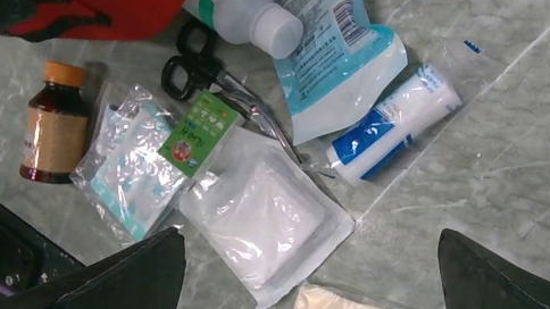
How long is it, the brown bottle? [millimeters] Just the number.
98
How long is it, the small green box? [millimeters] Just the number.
56
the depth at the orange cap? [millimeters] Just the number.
364
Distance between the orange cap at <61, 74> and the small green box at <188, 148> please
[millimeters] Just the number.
144
